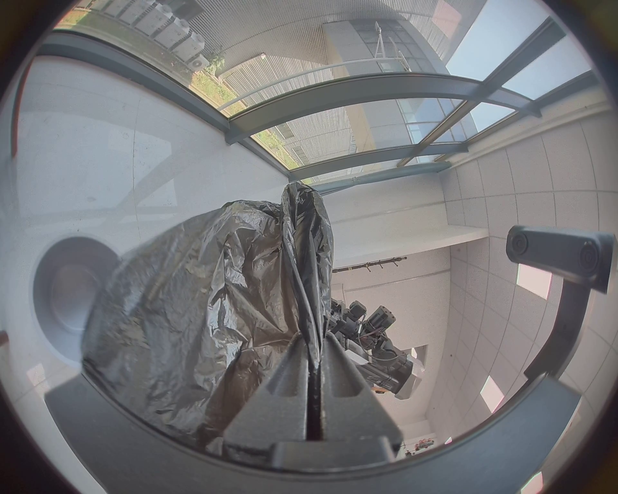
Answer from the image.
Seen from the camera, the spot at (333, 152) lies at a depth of 1.950 m.
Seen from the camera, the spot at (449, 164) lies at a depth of 2.283 m.
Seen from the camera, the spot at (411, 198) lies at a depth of 2.794 m.
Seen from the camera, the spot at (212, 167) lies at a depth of 0.831 m.
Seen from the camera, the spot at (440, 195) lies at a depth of 2.682 m.
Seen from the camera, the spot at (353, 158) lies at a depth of 2.094 m.
